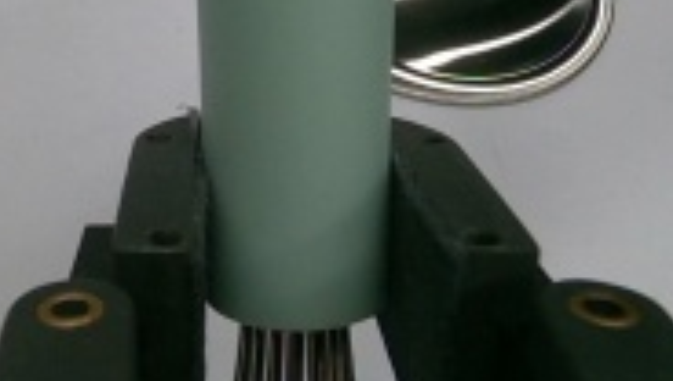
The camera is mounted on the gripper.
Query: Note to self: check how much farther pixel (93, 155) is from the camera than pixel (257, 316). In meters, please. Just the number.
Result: 0.138
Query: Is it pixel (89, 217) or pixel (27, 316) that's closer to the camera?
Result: pixel (27, 316)
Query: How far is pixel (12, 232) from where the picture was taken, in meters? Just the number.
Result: 0.211
